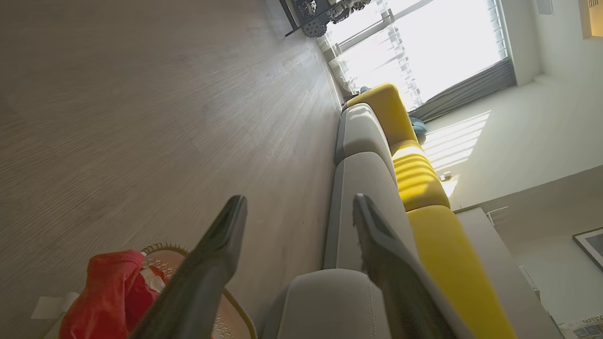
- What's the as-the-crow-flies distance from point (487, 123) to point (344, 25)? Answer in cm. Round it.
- About 228 cm
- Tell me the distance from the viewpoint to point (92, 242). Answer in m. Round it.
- About 0.46 m
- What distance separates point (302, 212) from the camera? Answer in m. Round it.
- About 1.25 m
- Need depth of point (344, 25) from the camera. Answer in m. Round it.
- About 3.73 m
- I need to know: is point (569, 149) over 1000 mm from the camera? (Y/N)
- Y
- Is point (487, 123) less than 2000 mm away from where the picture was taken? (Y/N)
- N
